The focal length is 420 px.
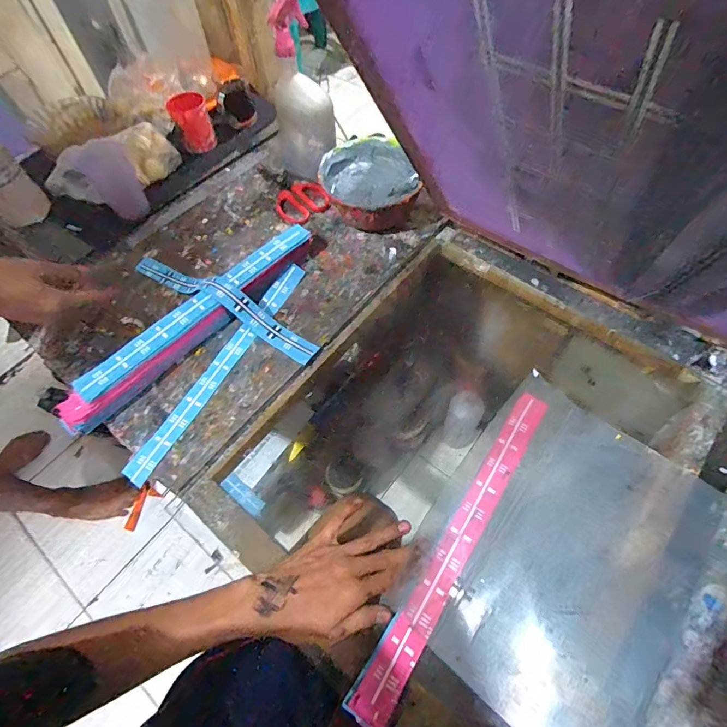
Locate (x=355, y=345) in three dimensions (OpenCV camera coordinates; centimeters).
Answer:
(-1.2, -2.6, 62.4)

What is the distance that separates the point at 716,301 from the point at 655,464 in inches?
9.23

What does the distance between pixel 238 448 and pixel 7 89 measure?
183.2 centimetres

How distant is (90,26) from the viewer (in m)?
1.634

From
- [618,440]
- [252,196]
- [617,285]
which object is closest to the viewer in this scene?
[618,440]

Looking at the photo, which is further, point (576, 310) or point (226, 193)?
point (226, 193)

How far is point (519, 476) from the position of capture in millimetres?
502

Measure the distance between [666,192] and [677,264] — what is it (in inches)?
3.71

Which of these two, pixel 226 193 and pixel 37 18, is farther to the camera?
pixel 37 18

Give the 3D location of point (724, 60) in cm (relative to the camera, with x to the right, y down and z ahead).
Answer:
(40.2, -33.8, 46.7)

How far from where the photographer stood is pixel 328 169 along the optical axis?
27.49 inches

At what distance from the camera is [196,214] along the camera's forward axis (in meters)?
0.768

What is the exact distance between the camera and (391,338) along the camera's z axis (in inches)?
25.14

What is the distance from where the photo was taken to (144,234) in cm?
74.1

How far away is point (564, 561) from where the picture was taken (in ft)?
1.541

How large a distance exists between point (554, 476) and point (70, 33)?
218.3cm

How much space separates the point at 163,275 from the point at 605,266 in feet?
2.255

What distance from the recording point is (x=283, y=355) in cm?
59.9

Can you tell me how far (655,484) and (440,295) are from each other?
377 mm

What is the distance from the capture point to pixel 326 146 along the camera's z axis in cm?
73.8

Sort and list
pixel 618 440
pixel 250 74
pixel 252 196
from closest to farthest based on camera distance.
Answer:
pixel 618 440
pixel 252 196
pixel 250 74

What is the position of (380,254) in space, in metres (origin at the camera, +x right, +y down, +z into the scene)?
(0.028, -0.181, 0.696)

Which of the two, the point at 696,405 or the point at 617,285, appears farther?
the point at 617,285
